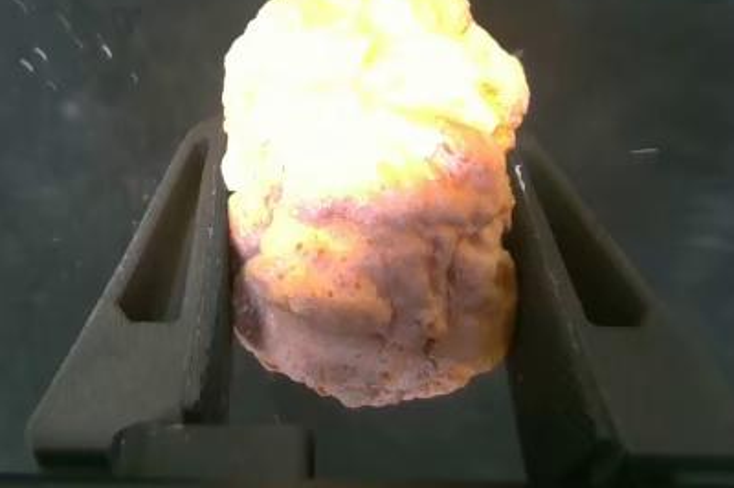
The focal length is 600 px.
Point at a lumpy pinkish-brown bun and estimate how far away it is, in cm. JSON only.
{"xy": [377, 92], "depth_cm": 9.2}
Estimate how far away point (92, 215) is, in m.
0.163
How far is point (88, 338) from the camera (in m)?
0.077
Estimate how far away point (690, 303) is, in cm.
15.6
